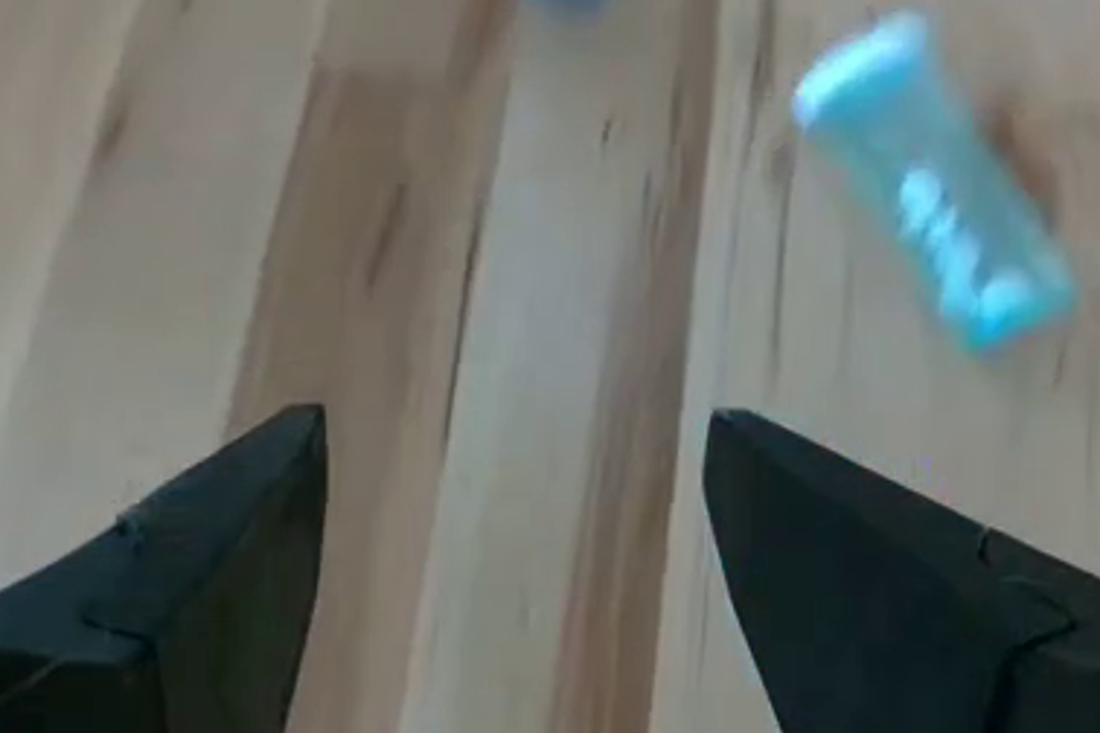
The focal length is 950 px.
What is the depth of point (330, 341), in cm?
19.0
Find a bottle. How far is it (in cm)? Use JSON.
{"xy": [880, 109], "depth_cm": 18.7}
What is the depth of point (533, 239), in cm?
19.6
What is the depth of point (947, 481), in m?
0.179
